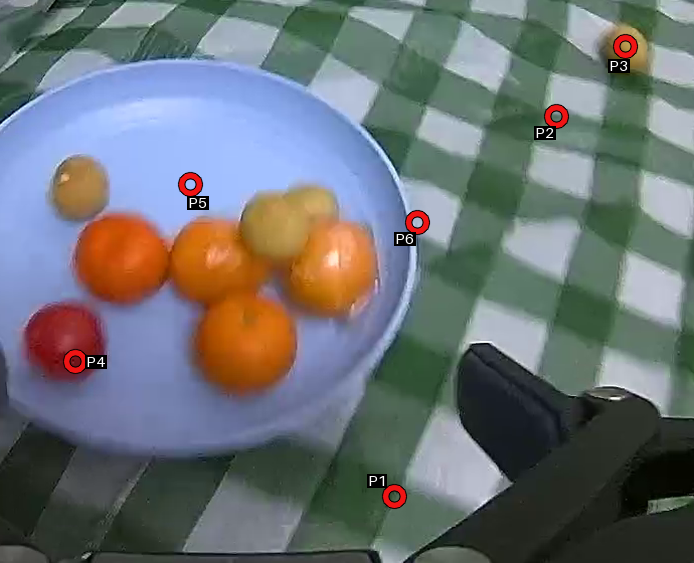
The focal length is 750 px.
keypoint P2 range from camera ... 39.4 cm.
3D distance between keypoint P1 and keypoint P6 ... 13.1 cm.
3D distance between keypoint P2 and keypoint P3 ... 7.1 cm.
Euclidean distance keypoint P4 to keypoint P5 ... 10.4 cm.
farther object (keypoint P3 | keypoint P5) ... Keypoint P3.
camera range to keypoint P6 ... 34.7 cm.
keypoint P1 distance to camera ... 27.1 cm.
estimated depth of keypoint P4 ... 26.6 cm.
